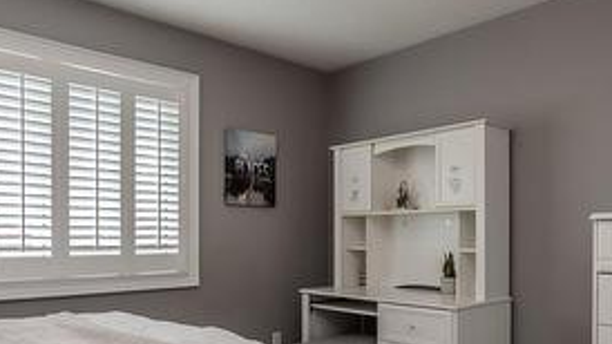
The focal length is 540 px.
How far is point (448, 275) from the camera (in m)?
3.45
